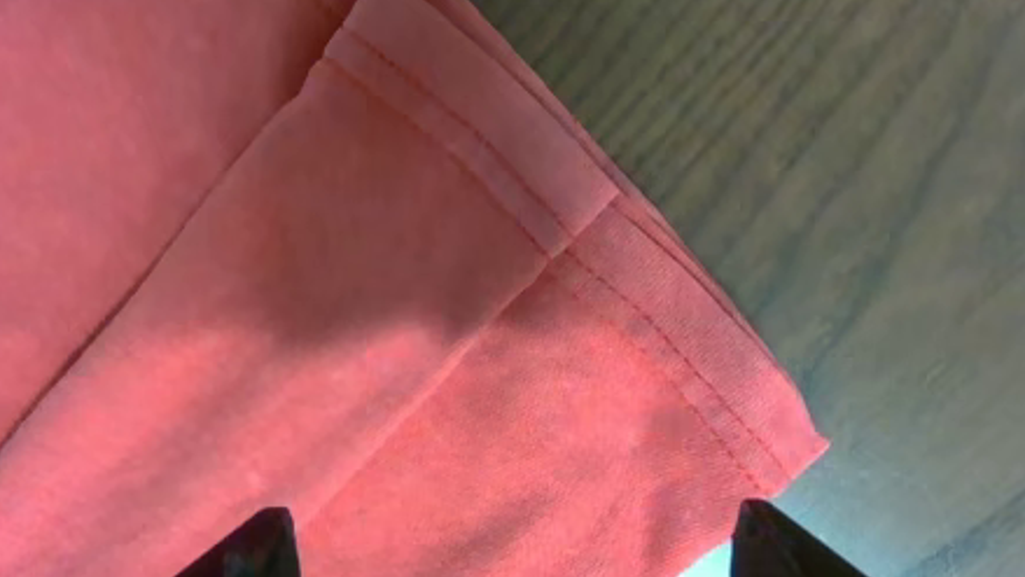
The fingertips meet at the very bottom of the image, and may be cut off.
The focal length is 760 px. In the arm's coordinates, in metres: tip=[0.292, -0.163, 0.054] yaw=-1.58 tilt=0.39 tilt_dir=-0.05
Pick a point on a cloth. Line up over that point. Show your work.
Cloth: at (134, 330)
Spot straight below the gripper: (504, 445)
Gap right in the image: about -0.076 m
Gap up in the image: about 0.023 m
Image right, in the arm's axes = (cos(yaw), sin(yaw)) = (cos(-1.58), sin(-1.58)) = (-0.009, -1.000)
Image up, in the arm's axes = (-sin(yaw), cos(yaw)) = (1.000, -0.009)
Move = gap right * image right + gap up * image up = -0.076 * (-0.009, -1.000) + 0.023 * (1.000, -0.009) = (0.024, 0.076) m
Target = tip + move = (0.292, -0.163) + (0.024, 0.076) = (0.316, -0.087) m
Distance to move = sqrt(0.024^2 + 0.076^2) = 0.080 m
Lined up already (within 0.02 m)? 0.080 >= 0.02, so no
